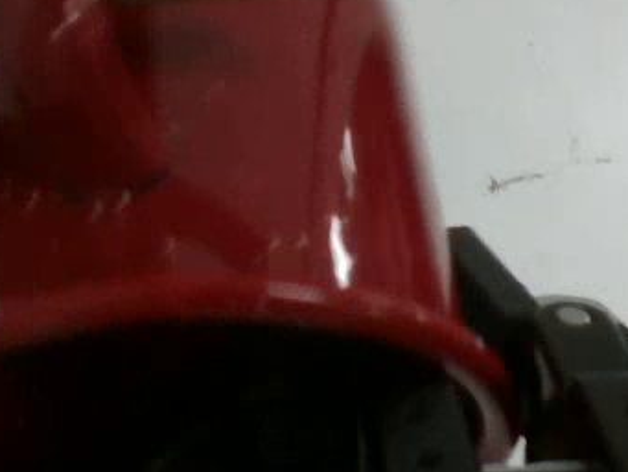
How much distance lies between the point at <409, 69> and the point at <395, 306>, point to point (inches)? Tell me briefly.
About 9.2 inches, straight-line.

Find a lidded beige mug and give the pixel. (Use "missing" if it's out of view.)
missing

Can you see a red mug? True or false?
True.

